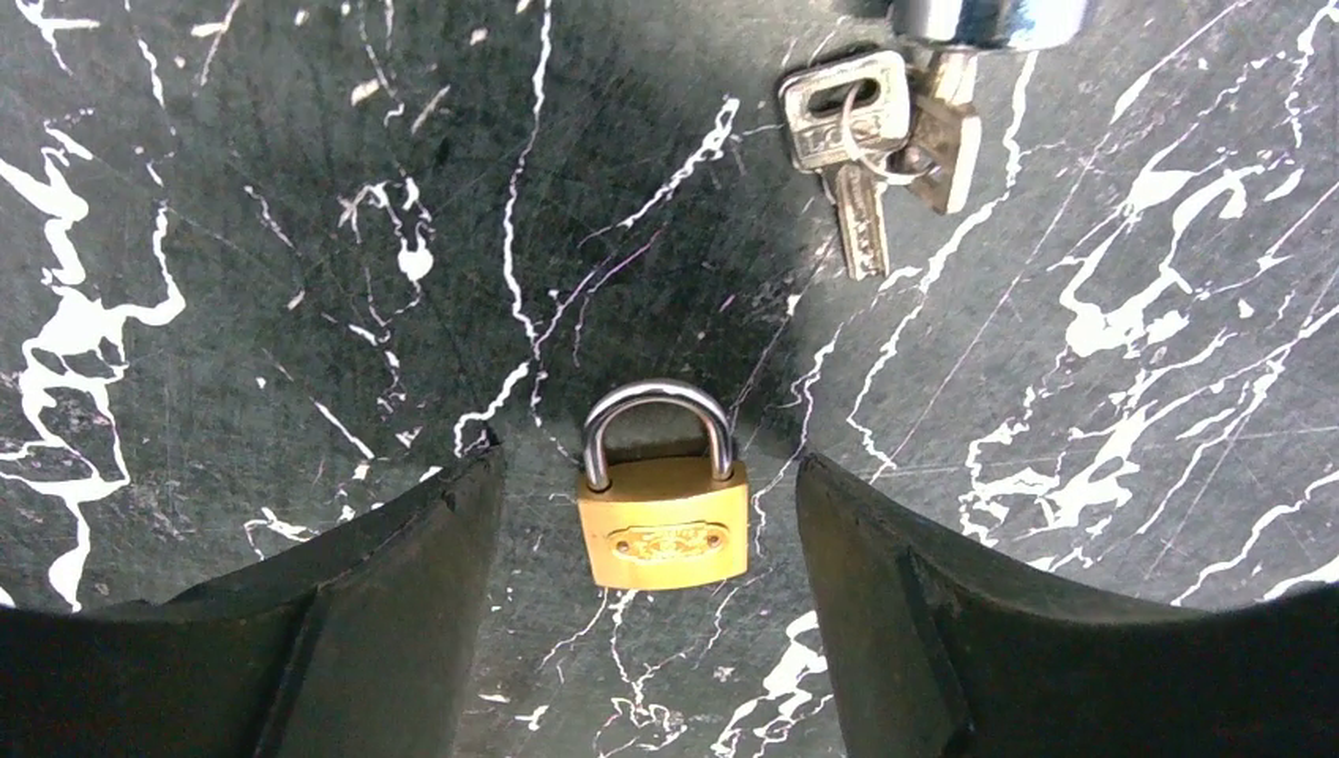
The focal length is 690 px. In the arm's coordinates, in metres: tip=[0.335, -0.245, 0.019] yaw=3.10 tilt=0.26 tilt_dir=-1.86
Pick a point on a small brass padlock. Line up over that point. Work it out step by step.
Small brass padlock: pixel (662, 506)
Going straight down, the gripper lands at: (646, 466)
Gap right in the image ≈ 0.003 m
Gap up in the image ≈ -0.003 m
Image right, in the arm's axes = (cos(yaw), sin(yaw)) = (cos(3.10), sin(3.10)) = (-0.999, 0.042)
Image up, in the arm's axes = (-sin(yaw), cos(yaw)) = (-0.042, -0.999)
Move = gap right × image right + gap up × image up = 0.003 × (-0.999, 0.042) + (-0.003) × (-0.042, -0.999) = (-0.003, 0.003) m
New position = tip + move = (0.335, -0.245) + (-0.003, 0.003) = (0.332, -0.242) m
Distance to move = √((-0.003)² + 0.003²) = 0.004 m
Lined up before moving (within 0.02 m)? 0.004 < 0.02, so yes
